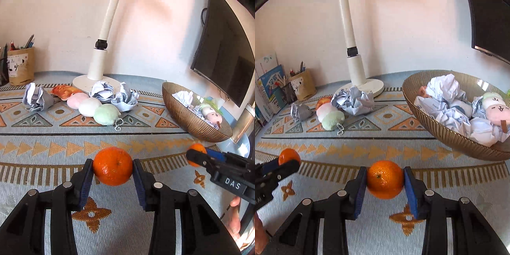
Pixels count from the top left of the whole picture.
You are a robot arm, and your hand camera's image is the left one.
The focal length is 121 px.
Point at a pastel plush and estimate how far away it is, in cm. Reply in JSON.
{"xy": [106, 114], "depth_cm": 20.8}
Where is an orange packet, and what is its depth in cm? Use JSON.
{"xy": [63, 91], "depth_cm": 24.1}
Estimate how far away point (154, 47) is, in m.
0.370
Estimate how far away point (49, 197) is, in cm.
6.6
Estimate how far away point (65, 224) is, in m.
0.043
